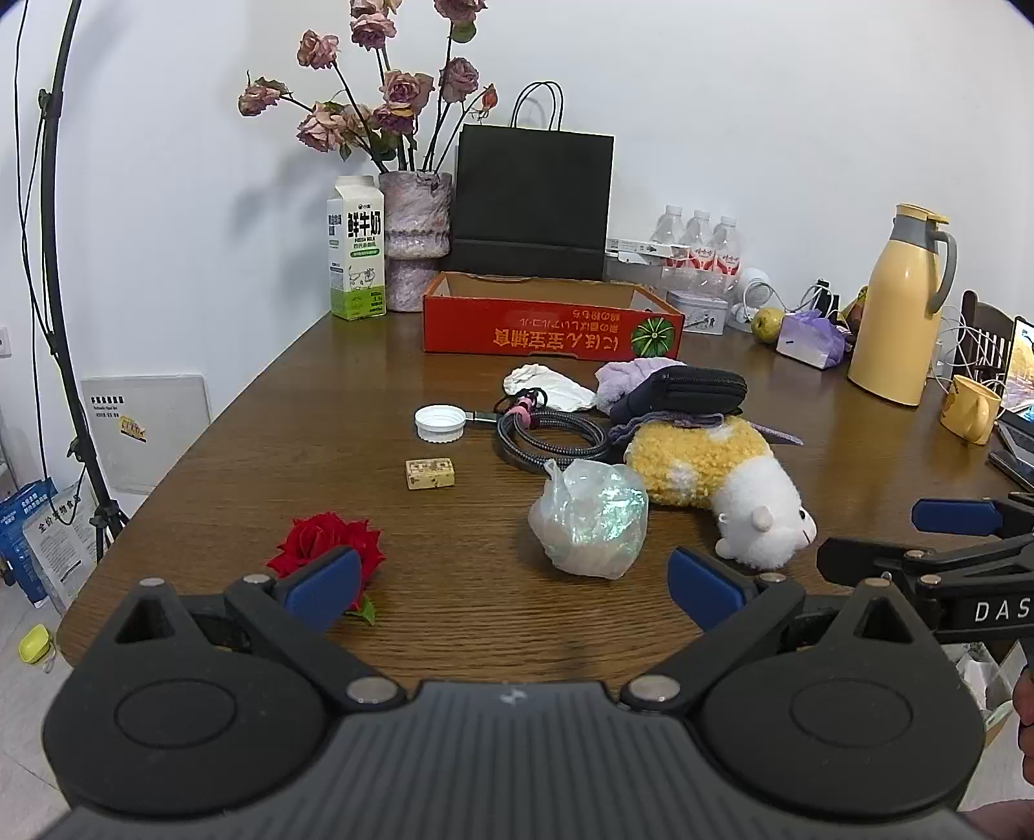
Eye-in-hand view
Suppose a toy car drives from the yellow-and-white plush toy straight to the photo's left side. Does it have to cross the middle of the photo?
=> Yes
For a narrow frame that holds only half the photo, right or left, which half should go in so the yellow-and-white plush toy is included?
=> Right
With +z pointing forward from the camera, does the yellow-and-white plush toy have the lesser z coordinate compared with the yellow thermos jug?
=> Yes
